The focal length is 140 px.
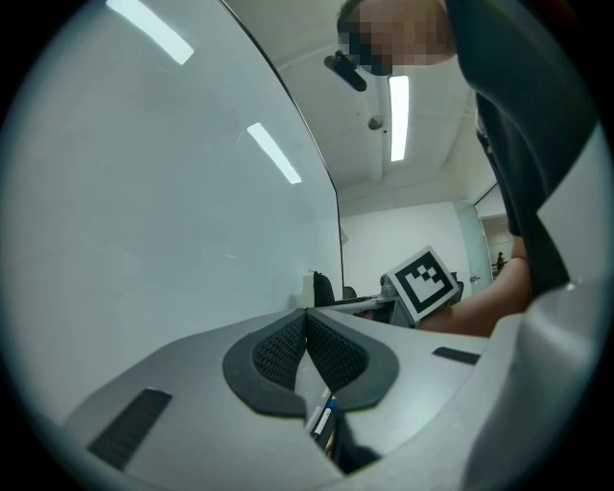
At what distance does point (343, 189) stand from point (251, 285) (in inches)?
140.86

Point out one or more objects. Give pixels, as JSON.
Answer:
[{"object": "whiteboard", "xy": [145, 191]}]

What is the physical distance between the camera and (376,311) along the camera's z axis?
0.521 ft

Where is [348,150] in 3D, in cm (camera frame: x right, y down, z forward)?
(74.3, -165.5, 224.9)

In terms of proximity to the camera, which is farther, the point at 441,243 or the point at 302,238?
the point at 441,243

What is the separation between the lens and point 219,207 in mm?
116

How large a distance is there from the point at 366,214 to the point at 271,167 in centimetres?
304.5

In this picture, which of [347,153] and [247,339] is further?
[347,153]

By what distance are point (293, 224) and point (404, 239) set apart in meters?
2.842

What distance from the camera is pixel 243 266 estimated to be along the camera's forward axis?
0.136 metres

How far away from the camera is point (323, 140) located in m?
2.067

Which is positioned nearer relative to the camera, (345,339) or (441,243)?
(345,339)

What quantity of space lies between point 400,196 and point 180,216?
3467 mm

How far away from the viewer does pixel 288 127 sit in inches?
11.10

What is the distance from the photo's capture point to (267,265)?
172 millimetres

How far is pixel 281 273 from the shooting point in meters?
0.201

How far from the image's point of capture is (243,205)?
145mm

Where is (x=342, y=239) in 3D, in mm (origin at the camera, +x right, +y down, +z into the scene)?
(726, -81, 2842)
